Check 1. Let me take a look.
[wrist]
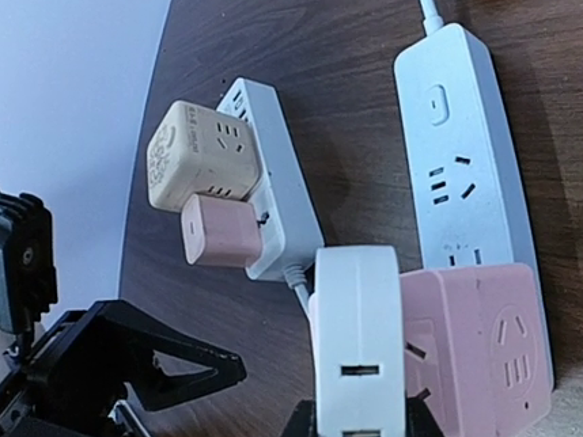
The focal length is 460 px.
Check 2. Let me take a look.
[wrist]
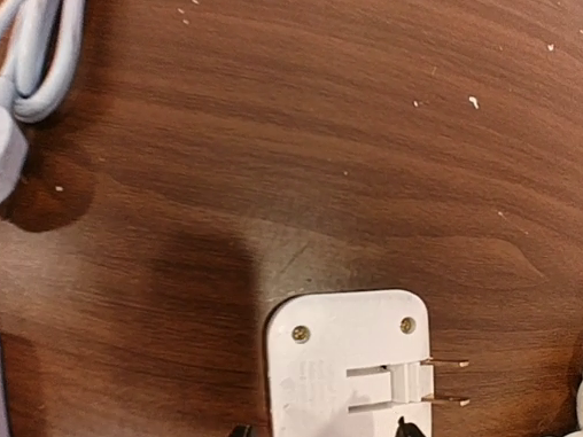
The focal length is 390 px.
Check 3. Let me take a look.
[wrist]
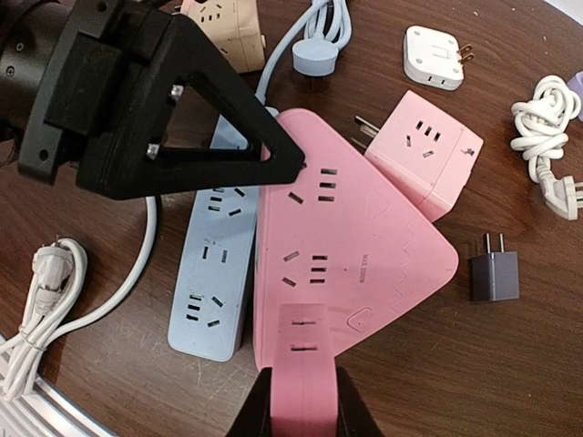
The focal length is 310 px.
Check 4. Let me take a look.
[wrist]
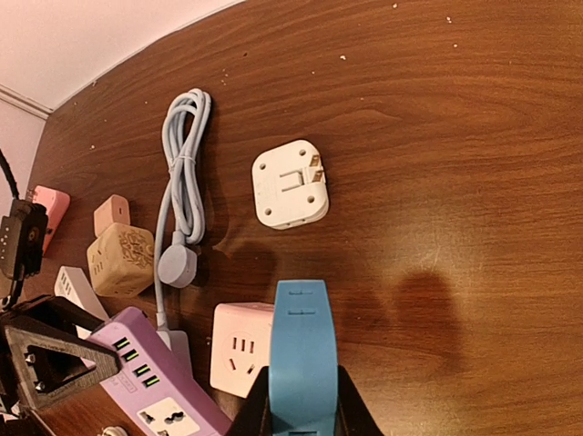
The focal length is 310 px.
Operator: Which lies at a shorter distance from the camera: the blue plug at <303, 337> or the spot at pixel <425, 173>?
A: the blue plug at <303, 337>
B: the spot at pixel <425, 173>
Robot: A
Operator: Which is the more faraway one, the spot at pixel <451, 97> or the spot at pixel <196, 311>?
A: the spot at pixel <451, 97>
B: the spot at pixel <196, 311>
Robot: B
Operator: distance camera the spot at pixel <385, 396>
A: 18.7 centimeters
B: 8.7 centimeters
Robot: A
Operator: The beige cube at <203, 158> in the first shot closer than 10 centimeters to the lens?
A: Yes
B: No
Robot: B
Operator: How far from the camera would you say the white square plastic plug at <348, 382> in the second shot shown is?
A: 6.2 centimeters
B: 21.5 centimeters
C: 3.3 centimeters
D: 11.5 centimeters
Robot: D
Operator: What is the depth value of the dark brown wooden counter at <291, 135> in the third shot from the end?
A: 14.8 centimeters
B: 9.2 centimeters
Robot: A
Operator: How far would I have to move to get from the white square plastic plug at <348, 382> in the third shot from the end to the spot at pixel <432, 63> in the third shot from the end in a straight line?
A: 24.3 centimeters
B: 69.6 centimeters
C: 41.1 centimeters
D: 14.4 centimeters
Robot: D
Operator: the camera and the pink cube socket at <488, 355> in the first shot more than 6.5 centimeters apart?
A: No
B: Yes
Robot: B
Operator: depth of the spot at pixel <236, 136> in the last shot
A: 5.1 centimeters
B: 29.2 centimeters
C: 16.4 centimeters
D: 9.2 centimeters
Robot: B
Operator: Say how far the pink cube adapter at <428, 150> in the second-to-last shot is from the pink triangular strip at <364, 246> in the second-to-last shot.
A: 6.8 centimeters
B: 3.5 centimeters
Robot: A
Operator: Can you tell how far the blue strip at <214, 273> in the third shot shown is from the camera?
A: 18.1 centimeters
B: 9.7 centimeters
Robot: A
